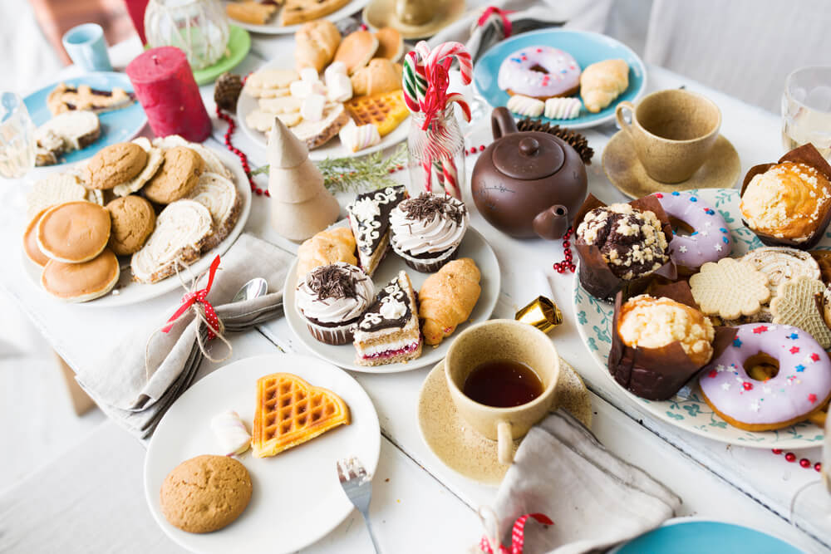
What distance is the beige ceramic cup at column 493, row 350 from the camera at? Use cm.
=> About 73.2cm.
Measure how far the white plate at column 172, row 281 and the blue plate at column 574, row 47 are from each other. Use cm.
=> About 55.1cm.
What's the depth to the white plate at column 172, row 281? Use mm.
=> About 882mm.
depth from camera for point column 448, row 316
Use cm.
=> About 78.6cm.
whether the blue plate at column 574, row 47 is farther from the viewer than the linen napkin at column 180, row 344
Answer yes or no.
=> Yes.
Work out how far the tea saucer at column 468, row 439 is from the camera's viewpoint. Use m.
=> About 0.717m.
